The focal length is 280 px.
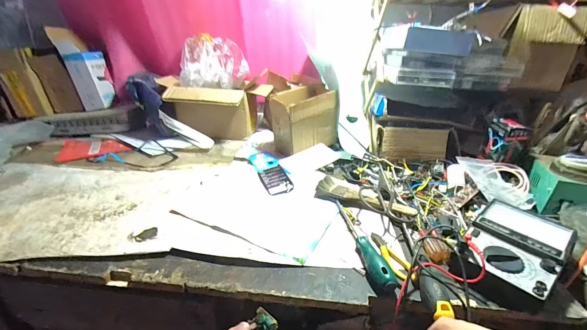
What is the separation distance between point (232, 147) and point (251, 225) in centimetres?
33.1

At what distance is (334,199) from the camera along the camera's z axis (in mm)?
552

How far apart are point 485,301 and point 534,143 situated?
1.471ft

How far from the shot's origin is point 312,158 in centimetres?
68.7

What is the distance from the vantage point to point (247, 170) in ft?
2.177

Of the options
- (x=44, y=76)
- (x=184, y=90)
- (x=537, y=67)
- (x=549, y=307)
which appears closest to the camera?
(x=549, y=307)

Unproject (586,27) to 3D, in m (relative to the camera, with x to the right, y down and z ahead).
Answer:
(0.549, -0.257, 0.531)

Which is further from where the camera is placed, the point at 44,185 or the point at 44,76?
the point at 44,76

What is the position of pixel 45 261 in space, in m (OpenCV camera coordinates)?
(-0.369, 0.145, 0.422)

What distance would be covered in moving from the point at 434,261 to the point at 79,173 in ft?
2.504

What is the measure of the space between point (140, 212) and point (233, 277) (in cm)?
25.3

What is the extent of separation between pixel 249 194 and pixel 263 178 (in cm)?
5.4

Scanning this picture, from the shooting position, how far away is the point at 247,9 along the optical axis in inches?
31.56

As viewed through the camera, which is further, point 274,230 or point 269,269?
point 274,230

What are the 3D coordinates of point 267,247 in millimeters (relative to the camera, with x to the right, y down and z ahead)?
(-41, 129, 443)

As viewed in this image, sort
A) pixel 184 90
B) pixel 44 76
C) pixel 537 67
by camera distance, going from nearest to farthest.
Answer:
pixel 537 67
pixel 184 90
pixel 44 76

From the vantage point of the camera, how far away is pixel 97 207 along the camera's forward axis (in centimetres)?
55.0

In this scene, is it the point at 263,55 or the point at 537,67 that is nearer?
the point at 537,67

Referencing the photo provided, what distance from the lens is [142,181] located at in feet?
2.104

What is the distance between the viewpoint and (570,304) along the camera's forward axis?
36.4cm

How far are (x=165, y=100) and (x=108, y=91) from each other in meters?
0.255

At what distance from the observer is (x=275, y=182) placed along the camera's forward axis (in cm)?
60.7

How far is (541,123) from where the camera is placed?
62.3cm
